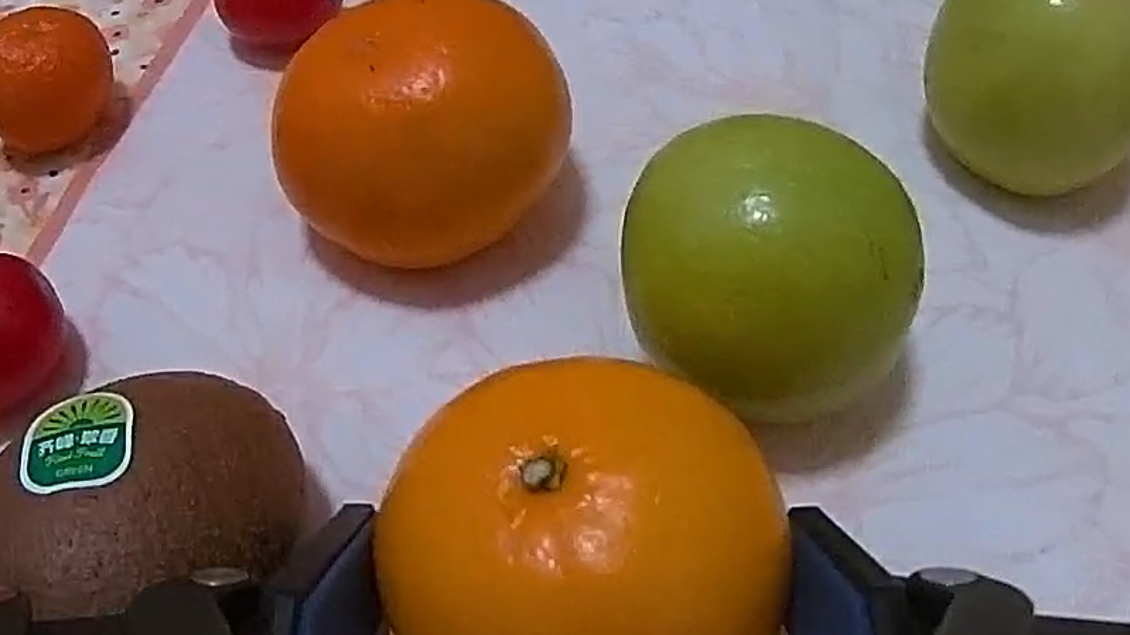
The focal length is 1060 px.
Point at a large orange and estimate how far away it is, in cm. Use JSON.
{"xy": [423, 126], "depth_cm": 18.5}
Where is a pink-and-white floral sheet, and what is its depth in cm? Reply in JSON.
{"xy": [1057, 399], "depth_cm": 18.8}
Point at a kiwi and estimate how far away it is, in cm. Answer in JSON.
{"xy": [123, 505], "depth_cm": 13.5}
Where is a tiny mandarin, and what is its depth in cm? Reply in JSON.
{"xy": [41, 77], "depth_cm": 22.0}
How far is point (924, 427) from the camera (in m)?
0.19
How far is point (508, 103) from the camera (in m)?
0.19
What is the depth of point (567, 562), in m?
0.11
